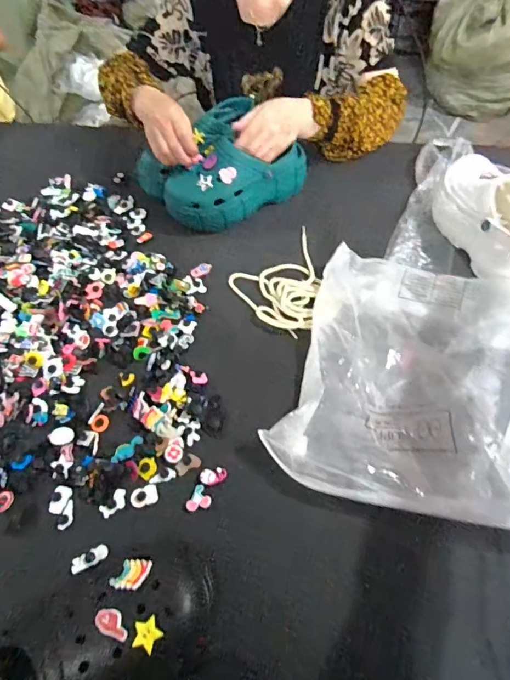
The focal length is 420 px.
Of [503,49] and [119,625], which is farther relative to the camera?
[503,49]

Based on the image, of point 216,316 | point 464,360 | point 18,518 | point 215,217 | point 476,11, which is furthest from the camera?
point 476,11

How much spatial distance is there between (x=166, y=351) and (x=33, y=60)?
1.27 meters

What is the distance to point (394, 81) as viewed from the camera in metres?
0.77

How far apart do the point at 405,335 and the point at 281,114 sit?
1.361ft

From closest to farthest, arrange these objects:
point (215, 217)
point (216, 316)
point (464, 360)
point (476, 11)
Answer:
1. point (464, 360)
2. point (216, 316)
3. point (215, 217)
4. point (476, 11)

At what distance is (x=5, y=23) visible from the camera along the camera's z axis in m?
1.62

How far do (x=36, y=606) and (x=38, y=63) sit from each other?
150.6 centimetres

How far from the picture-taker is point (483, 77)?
1941 mm

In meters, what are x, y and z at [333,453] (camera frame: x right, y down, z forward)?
(0.094, 0.135, 0.495)

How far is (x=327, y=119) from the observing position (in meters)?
0.72

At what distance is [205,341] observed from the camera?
605 mm

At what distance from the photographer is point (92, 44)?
1.38 meters

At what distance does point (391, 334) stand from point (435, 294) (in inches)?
3.16

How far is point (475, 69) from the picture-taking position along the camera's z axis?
1.92 m

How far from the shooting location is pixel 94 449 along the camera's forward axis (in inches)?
20.86

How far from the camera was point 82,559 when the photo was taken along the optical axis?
1.525 feet

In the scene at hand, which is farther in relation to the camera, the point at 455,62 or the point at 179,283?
the point at 455,62

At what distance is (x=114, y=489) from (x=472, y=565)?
404mm

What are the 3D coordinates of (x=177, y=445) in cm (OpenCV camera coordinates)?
(-9.8, 13.2, 52.4)

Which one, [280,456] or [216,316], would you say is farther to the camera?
[216,316]

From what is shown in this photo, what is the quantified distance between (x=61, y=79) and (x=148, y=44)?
0.80m

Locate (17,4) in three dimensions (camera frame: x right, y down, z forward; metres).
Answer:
(-0.947, -1.336, 1.657)
